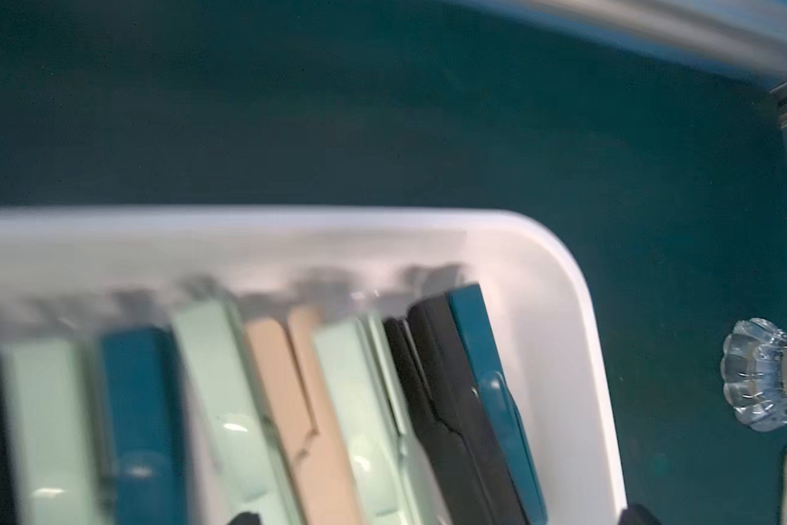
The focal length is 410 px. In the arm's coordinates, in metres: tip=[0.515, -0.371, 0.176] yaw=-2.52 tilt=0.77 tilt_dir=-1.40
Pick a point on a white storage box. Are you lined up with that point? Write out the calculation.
White storage box: at (355, 260)
Going straight down, the gripper lands at: (352, 434)
Gap right in the image ≈ -0.004 m
Gap up in the image ≈ 0.074 m
Image right, in the arm's axes = (cos(yaw), sin(yaw)) = (cos(-2.52), sin(-2.52)) = (-0.813, -0.582)
Image up, in the arm's axes = (-sin(yaw), cos(yaw)) = (0.582, -0.813)
Move = gap right * image right + gap up * image up = -0.004 * (-0.813, -0.582) + 0.074 * (0.582, -0.813) = (0.046, -0.058) m
Goal = tip + move = (0.515, -0.371) + (0.046, -0.058) = (0.561, -0.429) m
Length of the move = sqrt(0.046^2 + (-0.058)^2) = 0.074 m
Lined up (within 0.02 m)? 0.074 >= 0.02, so no
